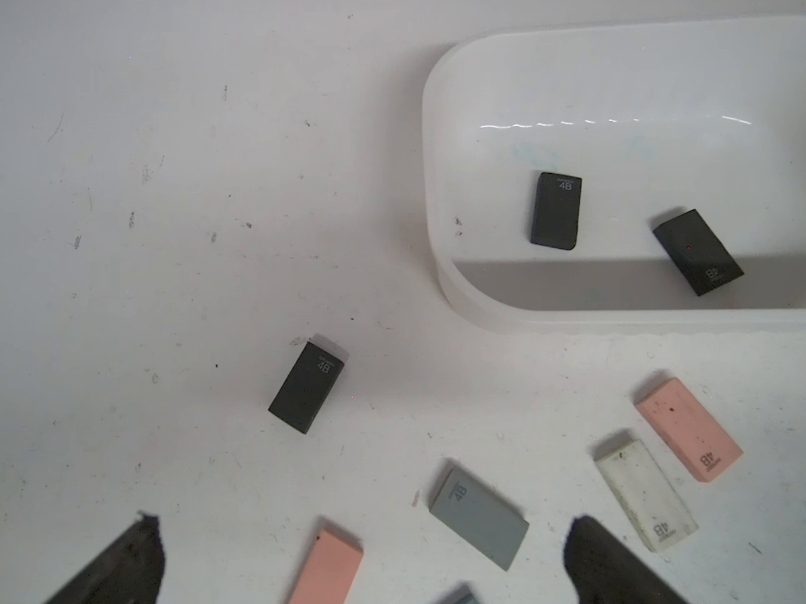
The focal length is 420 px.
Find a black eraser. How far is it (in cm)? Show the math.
Position in the image: (707, 266)
Edges: (677, 266), (717, 238)
Span in the image = √((717 − 677)² + (266 − 238)²) = 49 px
Actual span ≈ 2.8 cm
Distance from the camera = focal length × actual span / span in the image = 420 × 2.8 / 49 = 24.0 cm
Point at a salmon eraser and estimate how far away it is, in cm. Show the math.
Position in the image: (695, 436)
Edges: (670, 446), (709, 413)
Span in the image = √((709 − 670)² + (446 − 413)²) = 51 px
Actual span ≈ 2.7 cm
Distance from the camera = focal length × actual span / span in the image = 420 × 2.7 / 51 = 22.2 cm
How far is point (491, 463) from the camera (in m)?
0.231
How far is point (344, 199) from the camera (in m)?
0.290
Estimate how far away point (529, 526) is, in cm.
22.0
